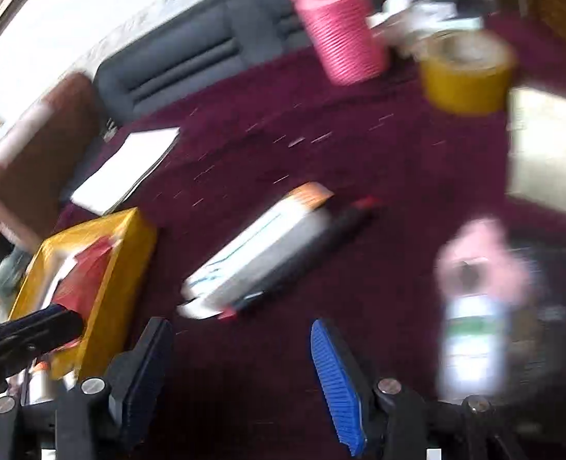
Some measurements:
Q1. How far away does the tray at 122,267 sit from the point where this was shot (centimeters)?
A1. 28.1

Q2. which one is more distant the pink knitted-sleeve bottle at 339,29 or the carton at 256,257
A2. pink knitted-sleeve bottle

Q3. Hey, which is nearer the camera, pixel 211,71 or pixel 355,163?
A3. pixel 355,163

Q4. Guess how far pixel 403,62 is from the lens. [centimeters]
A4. 36.1

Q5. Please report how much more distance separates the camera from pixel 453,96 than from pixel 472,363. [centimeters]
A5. 13.1

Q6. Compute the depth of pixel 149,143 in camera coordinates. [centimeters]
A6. 49.8

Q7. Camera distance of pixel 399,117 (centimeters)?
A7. 30.3

